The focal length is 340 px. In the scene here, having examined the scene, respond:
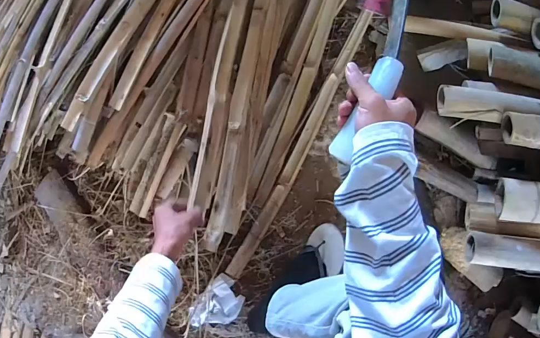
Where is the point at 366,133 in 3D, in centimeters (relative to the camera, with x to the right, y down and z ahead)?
(9.1, -3.3, 30.8)

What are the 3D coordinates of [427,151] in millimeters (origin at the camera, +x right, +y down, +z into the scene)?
(390, -46, 762)

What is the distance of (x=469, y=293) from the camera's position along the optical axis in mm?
700

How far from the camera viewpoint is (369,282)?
0.331m

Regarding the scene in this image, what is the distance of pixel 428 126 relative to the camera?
0.733 m

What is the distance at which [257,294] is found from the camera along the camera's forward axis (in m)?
0.783

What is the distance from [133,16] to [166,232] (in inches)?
17.93

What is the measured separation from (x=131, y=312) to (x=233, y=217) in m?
0.351

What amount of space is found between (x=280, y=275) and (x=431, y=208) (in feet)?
1.307

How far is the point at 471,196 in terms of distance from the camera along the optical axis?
27.11 inches

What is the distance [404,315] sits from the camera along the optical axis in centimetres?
29.4

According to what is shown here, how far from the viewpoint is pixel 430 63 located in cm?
74.6

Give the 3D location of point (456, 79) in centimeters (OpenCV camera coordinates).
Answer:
(50.3, -22.9, 77.1)

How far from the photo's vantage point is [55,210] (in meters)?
0.838

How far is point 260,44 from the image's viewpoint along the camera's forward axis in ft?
2.312

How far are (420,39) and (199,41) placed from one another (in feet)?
1.789

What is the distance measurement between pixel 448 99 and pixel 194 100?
490 mm
